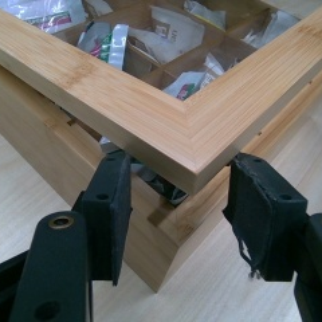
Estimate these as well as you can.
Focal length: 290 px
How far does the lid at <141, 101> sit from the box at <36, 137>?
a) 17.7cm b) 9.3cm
b) 9.3cm
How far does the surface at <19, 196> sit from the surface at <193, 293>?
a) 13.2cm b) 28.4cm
a) 13.2cm
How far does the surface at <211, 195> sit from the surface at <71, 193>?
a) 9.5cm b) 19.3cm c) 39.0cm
a) 9.5cm
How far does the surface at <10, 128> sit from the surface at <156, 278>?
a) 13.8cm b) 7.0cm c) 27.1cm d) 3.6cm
a) 13.8cm
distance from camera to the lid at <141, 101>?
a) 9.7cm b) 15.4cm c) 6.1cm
a) 9.7cm
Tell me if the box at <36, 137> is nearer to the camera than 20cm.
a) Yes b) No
a) Yes
